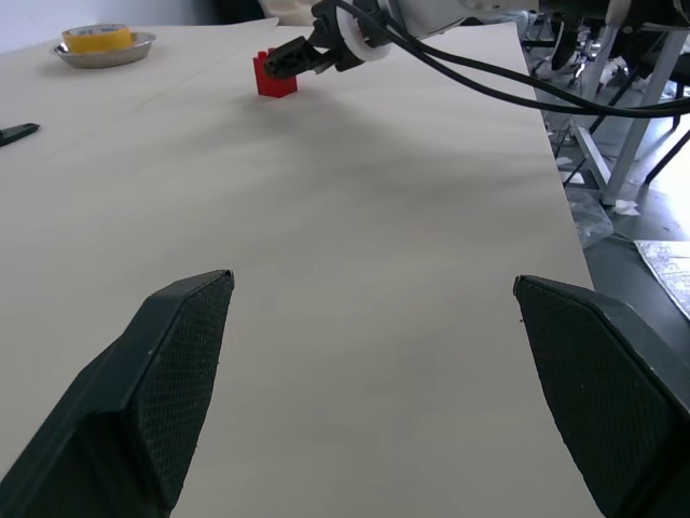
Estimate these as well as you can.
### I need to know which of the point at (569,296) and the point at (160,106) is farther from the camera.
The point at (160,106), I'd say.

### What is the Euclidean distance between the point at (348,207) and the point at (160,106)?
It's about 12.1 inches.

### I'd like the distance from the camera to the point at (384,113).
Roughly 15.4 inches from the viewpoint.

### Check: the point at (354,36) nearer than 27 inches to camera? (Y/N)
Y

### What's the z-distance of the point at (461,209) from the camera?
It's 10.4 inches away.

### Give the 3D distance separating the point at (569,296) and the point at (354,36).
They're about 13.4 inches apart.

